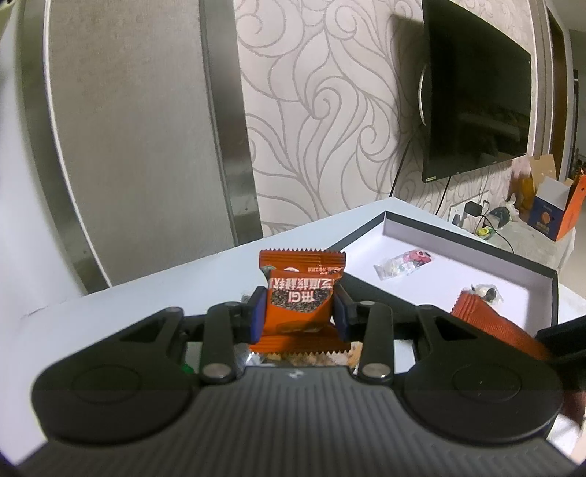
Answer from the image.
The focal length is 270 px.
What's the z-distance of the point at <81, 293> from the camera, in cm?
Estimated at 45 cm.
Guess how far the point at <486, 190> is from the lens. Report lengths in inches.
Somewhere near 39 in.
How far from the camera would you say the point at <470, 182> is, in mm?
Around 900 mm.
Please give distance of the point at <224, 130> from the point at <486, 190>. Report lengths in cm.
The distance is about 113 cm.
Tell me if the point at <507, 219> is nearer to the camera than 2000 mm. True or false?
True
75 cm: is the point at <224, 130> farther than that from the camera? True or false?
False
